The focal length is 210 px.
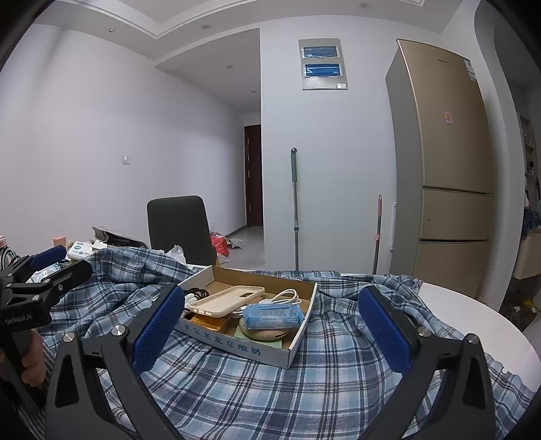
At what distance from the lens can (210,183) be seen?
3065mm

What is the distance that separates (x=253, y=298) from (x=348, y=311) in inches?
6.97

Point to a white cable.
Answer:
(287, 298)

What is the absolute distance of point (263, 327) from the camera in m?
0.258

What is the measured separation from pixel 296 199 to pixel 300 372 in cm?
128.2

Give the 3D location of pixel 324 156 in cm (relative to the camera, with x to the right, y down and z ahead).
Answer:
(37.6, -47.5, 132.5)

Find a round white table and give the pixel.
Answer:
(473, 325)

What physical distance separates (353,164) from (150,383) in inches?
57.12

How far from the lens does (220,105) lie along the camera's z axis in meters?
3.075

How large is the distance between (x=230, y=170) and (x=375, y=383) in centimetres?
377.5

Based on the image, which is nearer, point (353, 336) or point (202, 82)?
point (353, 336)

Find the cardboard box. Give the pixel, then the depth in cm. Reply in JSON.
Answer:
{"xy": [237, 342], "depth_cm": 23.5}

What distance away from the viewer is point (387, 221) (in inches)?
50.30

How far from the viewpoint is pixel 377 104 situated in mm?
1125

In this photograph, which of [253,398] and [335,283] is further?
[335,283]

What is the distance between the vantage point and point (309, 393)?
17.8cm

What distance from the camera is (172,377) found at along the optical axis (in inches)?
7.48

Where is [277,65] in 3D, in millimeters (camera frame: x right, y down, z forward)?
(61, -1243, 1254)

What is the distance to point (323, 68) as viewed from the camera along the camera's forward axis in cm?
116.6

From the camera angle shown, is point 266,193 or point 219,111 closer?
point 266,193
